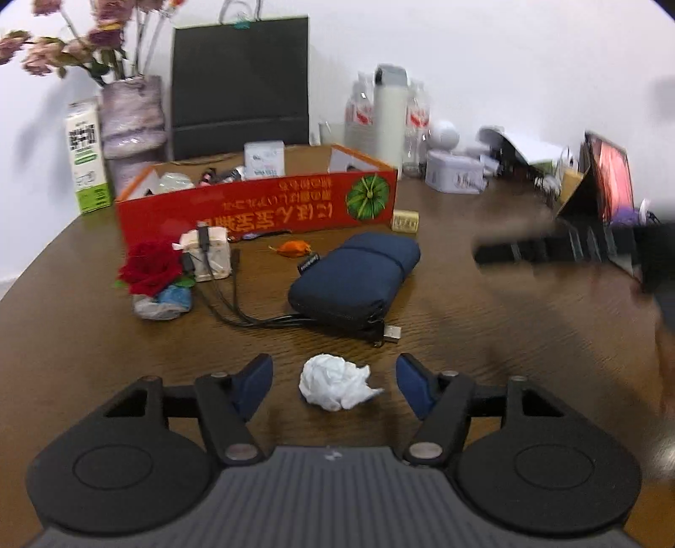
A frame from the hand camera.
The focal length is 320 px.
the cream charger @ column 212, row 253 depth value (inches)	10.3
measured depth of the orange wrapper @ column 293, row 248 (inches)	12.2
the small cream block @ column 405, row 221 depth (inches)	14.5
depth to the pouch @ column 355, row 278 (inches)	8.5
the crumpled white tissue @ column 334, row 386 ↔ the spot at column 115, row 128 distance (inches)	22.3
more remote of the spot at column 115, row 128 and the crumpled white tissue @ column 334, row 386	spot at column 115, row 128
